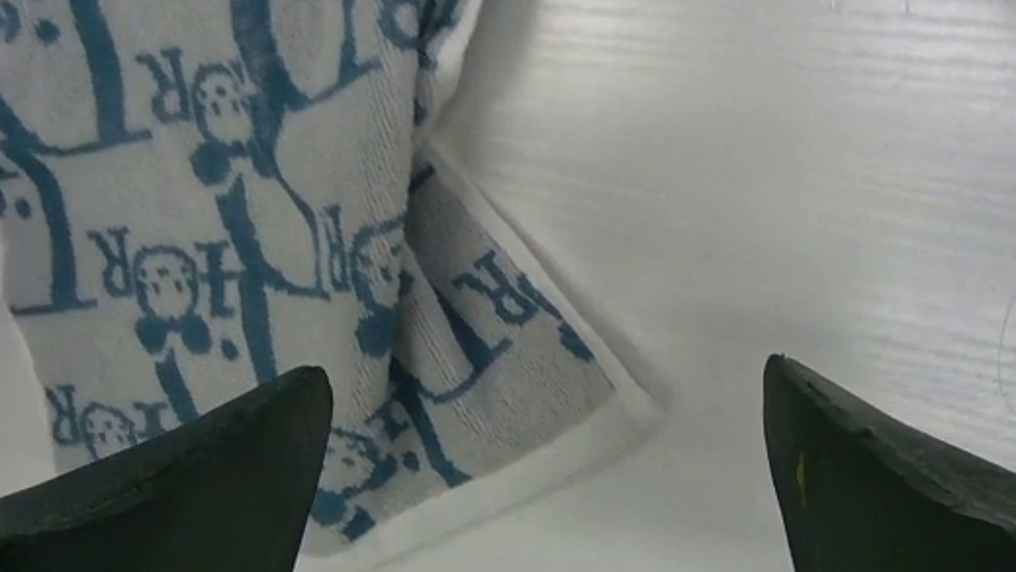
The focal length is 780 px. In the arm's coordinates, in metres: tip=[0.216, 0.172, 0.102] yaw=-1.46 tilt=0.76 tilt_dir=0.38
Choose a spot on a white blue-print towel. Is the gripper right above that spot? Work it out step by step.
White blue-print towel: pixel (218, 0)
Where the gripper would land: (622, 309)
Offset right in the picture ~ -0.120 m
Offset up in the picture ~ 0.093 m
Picture right, in the arm's axes = (cos(yaw), sin(yaw)) = (cos(-1.46), sin(-1.46)) = (0.111, -0.994)
Picture up, in the arm's axes = (-sin(yaw), cos(yaw)) = (0.994, 0.111)
Move = offset right * picture right + offset up * picture up = -0.120 * (0.111, -0.994) + 0.093 * (0.994, 0.111) = (0.079, 0.130) m
Target = tip + move = (0.216, 0.172) + (0.079, 0.130) = (0.295, 0.302) m
Length of the move = sqrt(0.079**2 + 0.130**2) = 0.152 m
Lined up (within 0.02 m)? 0.152 >= 0.02, so no
